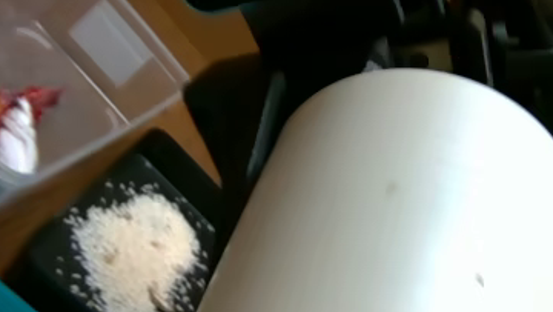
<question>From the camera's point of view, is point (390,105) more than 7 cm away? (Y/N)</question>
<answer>Y</answer>
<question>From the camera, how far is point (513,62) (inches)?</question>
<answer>approx. 8.0 in</answer>
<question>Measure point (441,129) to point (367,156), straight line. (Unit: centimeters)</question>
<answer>approx. 1.6 cm</answer>
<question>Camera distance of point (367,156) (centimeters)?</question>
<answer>approx. 9.6 cm</answer>
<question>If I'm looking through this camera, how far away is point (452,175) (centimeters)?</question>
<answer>approx. 9.0 cm</answer>
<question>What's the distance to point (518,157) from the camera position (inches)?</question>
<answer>approx. 3.9 in</answer>
